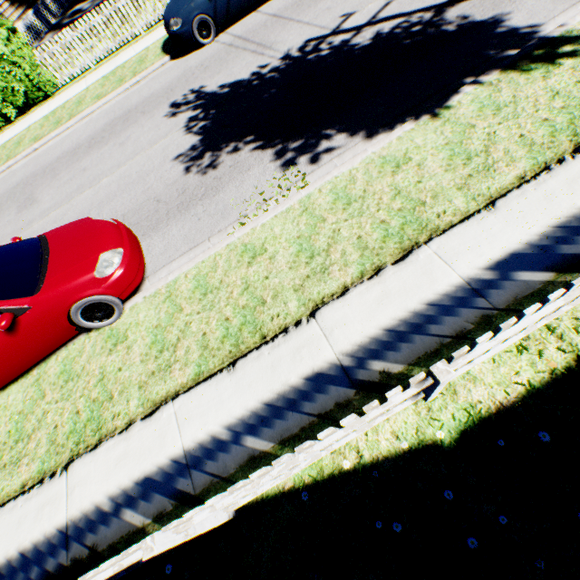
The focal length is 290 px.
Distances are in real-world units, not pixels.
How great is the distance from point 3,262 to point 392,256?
5.92 m

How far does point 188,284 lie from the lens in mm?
4836

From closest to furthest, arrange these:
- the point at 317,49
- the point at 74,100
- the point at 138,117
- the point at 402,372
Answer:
the point at 402,372 → the point at 317,49 → the point at 138,117 → the point at 74,100

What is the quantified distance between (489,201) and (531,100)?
1.99 metres

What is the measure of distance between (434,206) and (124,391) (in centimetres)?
519

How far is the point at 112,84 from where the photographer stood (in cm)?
1020

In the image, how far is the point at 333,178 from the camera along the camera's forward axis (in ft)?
16.0

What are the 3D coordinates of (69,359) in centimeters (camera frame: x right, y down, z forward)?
(-374, 118, 492)

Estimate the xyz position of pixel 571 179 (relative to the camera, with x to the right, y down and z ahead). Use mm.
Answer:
(3498, -1369, 3605)

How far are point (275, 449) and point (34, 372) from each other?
4615 millimetres

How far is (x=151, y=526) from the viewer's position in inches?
131

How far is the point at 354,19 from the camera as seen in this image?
7.18 meters

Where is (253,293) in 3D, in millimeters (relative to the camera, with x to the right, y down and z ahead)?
(-549, 47, 4340)

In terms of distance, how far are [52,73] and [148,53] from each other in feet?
15.1

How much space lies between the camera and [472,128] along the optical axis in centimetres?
443

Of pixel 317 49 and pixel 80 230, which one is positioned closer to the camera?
pixel 80 230

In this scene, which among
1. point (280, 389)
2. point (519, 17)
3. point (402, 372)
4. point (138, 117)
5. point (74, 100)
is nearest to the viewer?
point (402, 372)

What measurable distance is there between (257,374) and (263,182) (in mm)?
3633

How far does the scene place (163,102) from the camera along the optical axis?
27.8 feet

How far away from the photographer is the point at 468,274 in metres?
3.48

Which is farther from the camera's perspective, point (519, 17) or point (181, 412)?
point (519, 17)

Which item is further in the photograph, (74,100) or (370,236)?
(74,100)

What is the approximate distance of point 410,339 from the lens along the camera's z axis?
3361 millimetres
